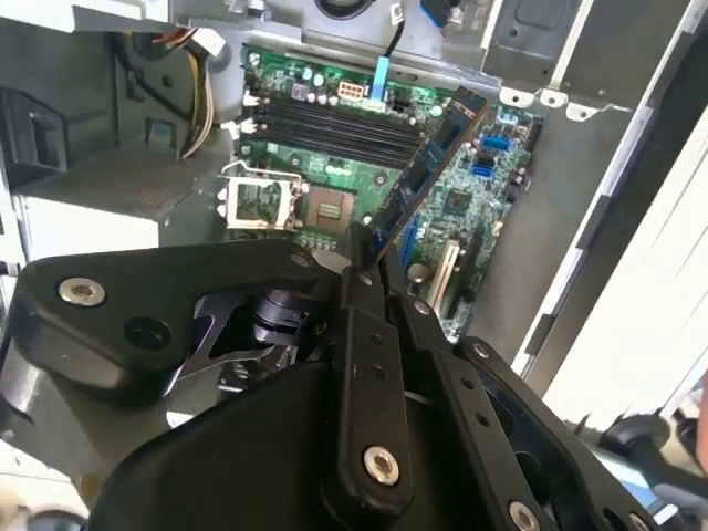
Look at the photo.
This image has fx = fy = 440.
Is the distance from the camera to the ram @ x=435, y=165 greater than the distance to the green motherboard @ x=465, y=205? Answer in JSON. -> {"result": false}
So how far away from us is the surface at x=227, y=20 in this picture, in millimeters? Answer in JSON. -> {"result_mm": 269}
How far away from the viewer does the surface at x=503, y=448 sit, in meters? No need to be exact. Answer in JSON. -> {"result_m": 0.08}
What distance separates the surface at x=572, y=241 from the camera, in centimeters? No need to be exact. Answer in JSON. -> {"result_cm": 24}
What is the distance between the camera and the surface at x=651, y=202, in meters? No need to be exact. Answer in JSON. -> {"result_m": 0.23}
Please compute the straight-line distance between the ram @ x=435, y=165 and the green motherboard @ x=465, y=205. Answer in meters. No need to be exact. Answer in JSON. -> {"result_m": 0.27}
